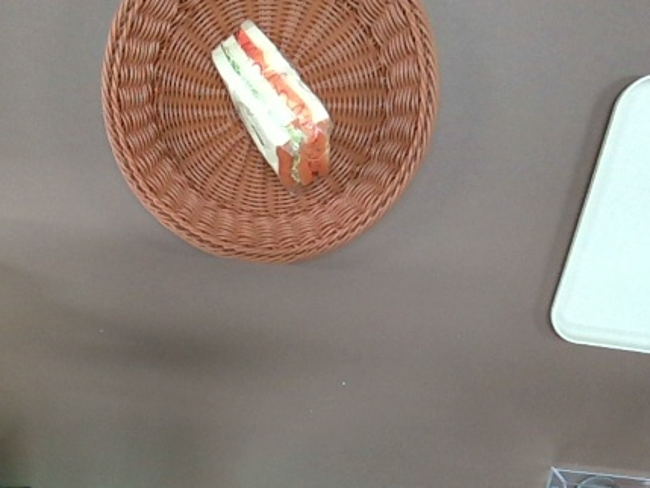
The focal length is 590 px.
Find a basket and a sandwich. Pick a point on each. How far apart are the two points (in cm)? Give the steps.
Basket: pixel (178, 167), depth ≈ 57.4 cm
Sandwich: pixel (273, 106), depth ≈ 46.1 cm
Offset across the image ≈ 9.2 cm
Depth offset = 57.4 - 46.1 = 11.3 cm
Straight-line distance = √(offset across the image² + depth offset²) = √(9.2² + 11.3²) = 14.6 cm
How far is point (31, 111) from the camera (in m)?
0.581
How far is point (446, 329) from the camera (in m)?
0.626
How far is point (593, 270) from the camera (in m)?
0.592
